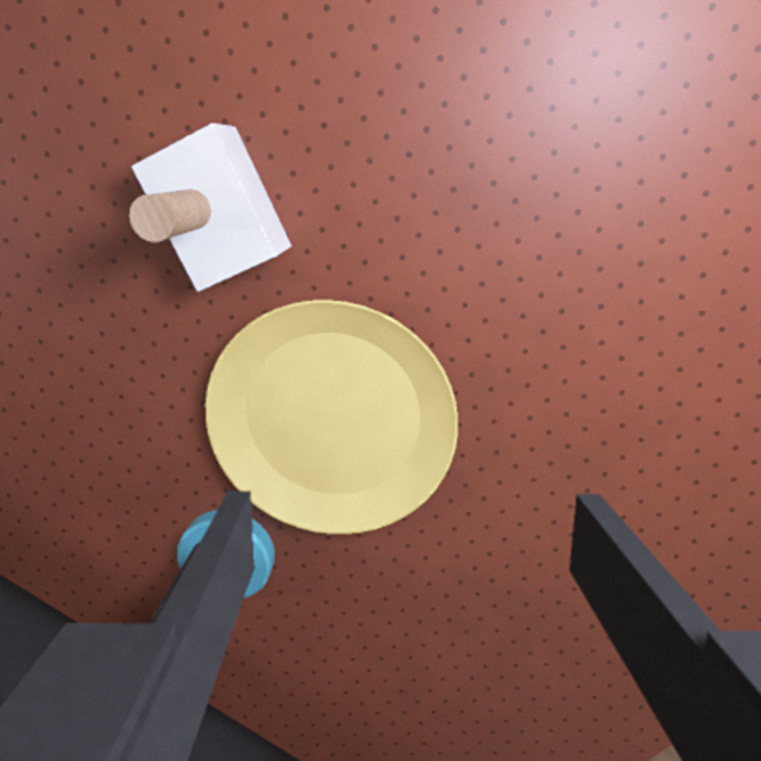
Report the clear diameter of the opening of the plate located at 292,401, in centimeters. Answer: 20.9
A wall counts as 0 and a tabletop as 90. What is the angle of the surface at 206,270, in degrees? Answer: 90
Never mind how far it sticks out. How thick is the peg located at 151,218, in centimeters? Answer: 2.8
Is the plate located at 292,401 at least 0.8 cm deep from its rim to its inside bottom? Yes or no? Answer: Yes
